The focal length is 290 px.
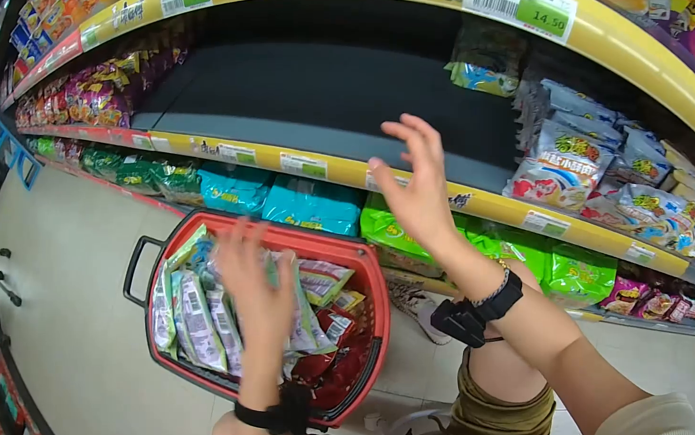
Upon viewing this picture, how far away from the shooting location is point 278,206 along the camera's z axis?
0.593 metres

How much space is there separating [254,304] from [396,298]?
526 millimetres

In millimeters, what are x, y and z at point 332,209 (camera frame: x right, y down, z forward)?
(-31, -15, 576)

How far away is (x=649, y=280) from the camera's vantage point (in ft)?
1.497

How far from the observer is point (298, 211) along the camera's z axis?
590 mm

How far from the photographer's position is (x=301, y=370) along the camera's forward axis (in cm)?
45.0

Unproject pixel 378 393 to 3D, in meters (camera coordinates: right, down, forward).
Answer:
(0.071, 0.468, 0.676)

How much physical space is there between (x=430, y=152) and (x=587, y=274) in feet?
1.584

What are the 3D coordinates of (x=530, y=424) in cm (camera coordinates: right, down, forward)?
(27.1, 31.8, 29.8)

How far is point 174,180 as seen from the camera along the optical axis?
65.1 cm

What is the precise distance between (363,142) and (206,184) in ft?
1.371

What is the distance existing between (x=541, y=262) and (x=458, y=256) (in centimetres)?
35.3

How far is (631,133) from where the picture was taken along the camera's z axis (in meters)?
0.232

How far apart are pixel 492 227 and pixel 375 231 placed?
0.231 m

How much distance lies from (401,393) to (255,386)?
546 millimetres

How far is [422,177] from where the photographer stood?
28.4 cm

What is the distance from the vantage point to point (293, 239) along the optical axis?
0.514 meters

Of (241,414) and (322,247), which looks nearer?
(241,414)

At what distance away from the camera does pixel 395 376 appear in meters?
0.690
